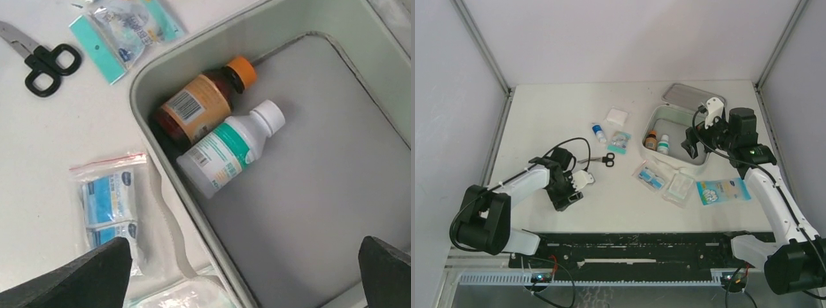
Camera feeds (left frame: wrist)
length the brown bottle at (203, 98) please
Measure in cm.
10.2 cm
Is the brown bottle at (203, 98) small enough across to fit a 2 cm opening? Reply YES or NO.
NO
How far away from the viewer does the white bottle at (229, 147) sit? Measure in cm.
32.1 cm
